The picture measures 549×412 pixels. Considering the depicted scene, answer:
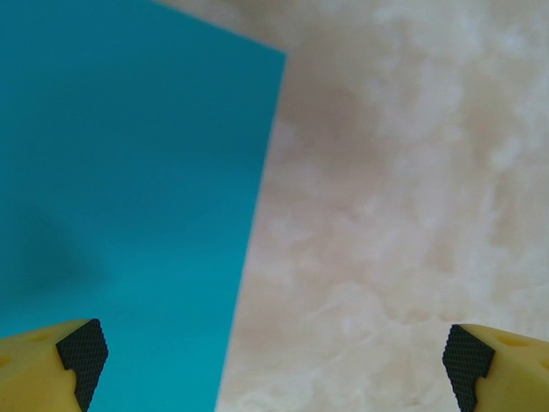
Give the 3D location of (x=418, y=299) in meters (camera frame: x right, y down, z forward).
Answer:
(0.069, 0.045, 0.166)

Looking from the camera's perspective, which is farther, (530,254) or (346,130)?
(530,254)

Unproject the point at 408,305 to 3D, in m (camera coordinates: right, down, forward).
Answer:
(0.063, 0.047, 0.164)

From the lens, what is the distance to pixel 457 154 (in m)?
0.169

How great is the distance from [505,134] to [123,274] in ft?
0.630

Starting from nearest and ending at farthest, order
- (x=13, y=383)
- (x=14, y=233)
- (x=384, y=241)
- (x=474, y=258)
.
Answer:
(x=13, y=383) < (x=14, y=233) < (x=384, y=241) < (x=474, y=258)

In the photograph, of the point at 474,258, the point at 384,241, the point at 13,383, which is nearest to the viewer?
the point at 13,383

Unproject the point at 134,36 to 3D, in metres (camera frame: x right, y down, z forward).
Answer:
(-0.044, -0.053, 0.109)

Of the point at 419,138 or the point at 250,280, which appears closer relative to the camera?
the point at 250,280

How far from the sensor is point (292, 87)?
132 millimetres

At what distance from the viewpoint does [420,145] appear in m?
0.159

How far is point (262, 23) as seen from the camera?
0.413 ft

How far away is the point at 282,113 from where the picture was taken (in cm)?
13.1

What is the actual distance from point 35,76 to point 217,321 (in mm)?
97

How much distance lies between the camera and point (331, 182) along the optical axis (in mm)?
142

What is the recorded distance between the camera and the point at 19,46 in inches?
3.84

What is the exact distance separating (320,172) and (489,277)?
0.119 meters

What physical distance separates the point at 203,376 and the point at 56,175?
0.085 metres

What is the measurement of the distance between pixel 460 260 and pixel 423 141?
0.065m

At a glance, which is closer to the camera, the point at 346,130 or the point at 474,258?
the point at 346,130

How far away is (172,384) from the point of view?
4.80 inches

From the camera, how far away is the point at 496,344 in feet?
0.252

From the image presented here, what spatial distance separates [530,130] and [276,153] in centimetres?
15.2
